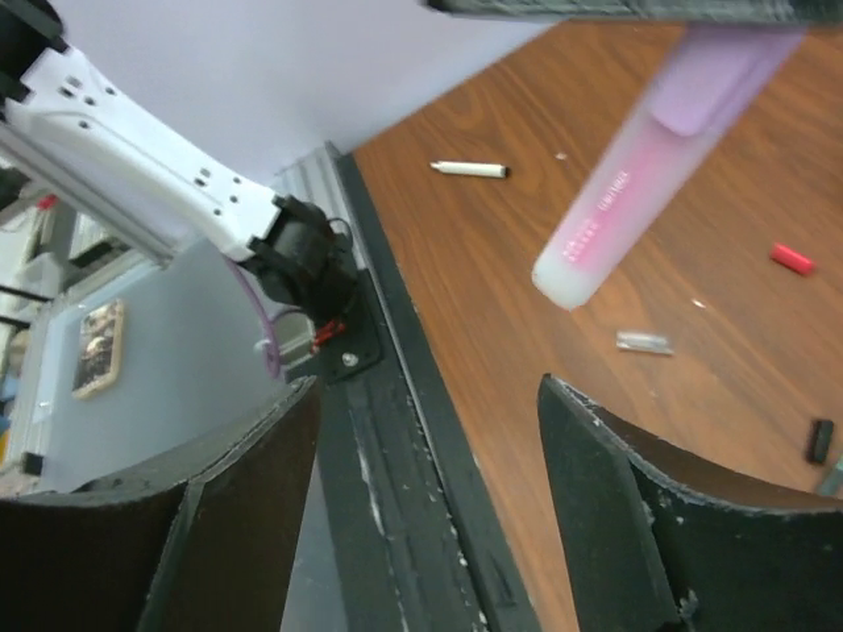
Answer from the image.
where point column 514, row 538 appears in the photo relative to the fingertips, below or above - Below.
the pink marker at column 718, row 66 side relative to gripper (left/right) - Right.
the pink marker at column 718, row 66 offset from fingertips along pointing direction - 4.3cm.
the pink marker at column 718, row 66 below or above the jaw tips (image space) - Above.
